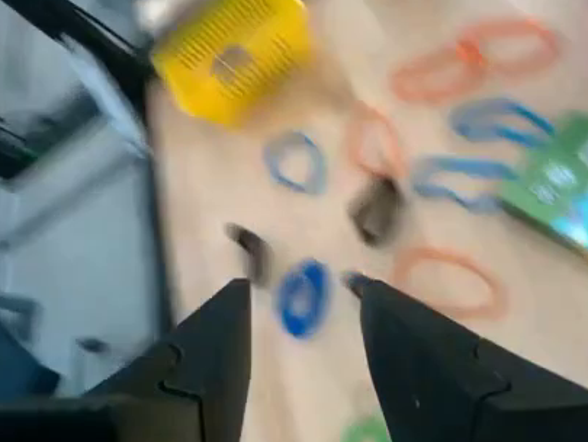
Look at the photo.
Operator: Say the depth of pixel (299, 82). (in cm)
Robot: 47.5 cm
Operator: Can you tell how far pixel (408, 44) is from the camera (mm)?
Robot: 425 mm
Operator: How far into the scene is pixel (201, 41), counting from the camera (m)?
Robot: 0.518 m
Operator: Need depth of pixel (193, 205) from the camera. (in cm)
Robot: 48.5 cm
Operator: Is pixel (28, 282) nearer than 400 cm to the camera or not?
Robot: yes
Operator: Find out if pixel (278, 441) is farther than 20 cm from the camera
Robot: yes
